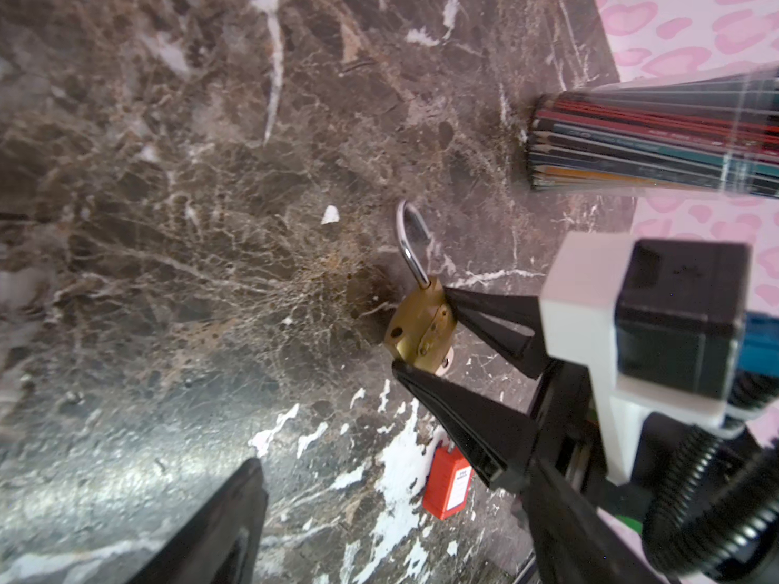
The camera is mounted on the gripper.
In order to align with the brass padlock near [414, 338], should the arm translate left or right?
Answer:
right
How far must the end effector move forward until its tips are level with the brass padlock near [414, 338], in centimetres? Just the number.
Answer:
9.6
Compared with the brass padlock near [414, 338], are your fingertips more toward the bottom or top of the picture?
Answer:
bottom
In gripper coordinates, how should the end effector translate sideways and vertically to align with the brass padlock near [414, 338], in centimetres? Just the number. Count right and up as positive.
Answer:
(1.4, -2.6)
